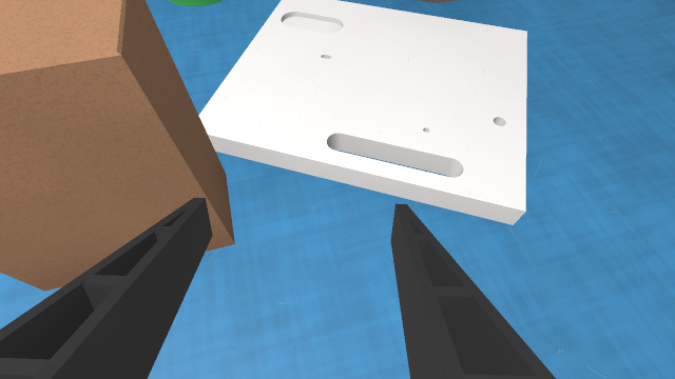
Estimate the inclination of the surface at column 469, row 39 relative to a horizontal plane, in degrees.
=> approximately 0 deg
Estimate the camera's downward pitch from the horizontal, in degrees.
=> approximately 57 deg
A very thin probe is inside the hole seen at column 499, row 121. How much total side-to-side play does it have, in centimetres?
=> approximately 0.8 centimeters
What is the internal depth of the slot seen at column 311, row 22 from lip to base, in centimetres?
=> approximately 0.4 centimeters
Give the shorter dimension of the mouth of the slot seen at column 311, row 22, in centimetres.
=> approximately 2.2 centimeters
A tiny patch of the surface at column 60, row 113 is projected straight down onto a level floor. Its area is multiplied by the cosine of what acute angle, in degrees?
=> approximately 90 deg
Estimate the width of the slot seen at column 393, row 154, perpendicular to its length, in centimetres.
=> approximately 1.4 centimeters
